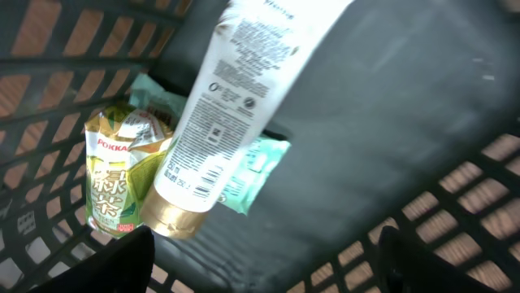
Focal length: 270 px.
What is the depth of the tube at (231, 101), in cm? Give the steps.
Physical size ≈ 5.5 cm
Edges: (197, 78), (266, 124)
Size in pixels = √((266 − 197)² + (124 − 78)²) = 83 px
Distance from the camera = focal length × physical size / size in pixels = 270 × 5.5 / 83 = 17.9 cm
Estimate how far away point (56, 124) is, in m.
0.16
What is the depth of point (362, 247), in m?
0.23
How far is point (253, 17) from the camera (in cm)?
16.5
